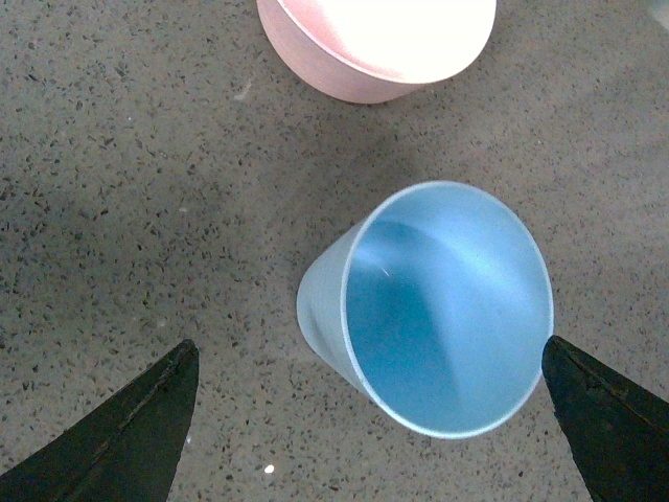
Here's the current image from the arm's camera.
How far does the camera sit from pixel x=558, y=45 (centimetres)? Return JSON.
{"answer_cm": 28.5}

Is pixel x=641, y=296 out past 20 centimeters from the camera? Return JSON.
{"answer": true}

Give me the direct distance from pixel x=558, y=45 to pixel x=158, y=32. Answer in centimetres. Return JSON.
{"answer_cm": 25.9}

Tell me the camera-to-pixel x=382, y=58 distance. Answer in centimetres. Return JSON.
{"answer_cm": 22.0}

